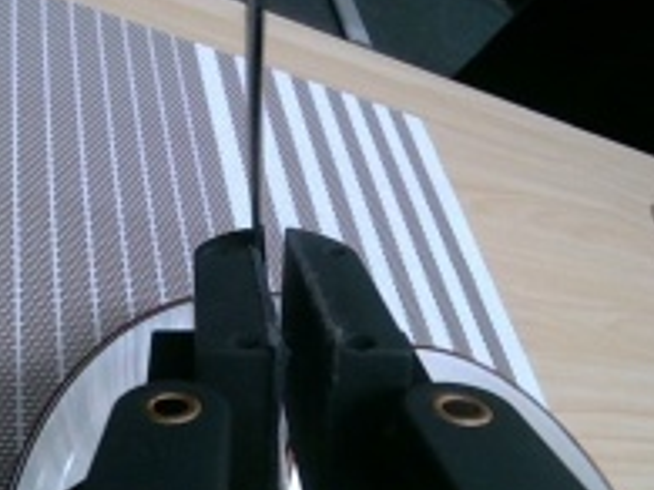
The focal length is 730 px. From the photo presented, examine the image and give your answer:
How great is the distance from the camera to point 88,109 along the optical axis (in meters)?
0.278

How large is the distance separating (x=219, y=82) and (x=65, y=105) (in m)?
0.089

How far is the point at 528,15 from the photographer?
1.779 m

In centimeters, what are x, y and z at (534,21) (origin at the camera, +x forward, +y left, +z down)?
(178.9, -47.1, -51.9)

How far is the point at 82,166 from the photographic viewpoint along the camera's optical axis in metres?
0.258

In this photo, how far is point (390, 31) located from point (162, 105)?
1.950m

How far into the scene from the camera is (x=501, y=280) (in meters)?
0.387

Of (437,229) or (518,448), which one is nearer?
(518,448)

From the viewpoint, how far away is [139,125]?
0.289 meters

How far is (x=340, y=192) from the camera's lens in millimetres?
346

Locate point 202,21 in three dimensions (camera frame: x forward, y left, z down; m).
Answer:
(0.363, 0.063, -0.113)

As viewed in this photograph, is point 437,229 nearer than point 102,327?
No

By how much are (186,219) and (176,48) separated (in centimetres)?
10.4

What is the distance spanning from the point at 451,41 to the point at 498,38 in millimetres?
589

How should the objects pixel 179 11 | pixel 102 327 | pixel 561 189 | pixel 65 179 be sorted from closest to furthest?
pixel 102 327, pixel 65 179, pixel 179 11, pixel 561 189

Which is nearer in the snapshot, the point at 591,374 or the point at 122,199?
the point at 122,199

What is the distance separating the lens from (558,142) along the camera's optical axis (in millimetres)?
540

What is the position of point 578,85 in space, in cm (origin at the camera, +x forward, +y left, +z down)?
(171.0, -54.1, -35.1)

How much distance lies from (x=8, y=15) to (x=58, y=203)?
9.6cm

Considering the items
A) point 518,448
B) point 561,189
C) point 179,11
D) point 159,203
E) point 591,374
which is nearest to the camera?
point 518,448

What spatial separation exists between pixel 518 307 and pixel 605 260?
12.0 cm

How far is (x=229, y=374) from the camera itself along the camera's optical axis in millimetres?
78

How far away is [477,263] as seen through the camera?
0.382 metres
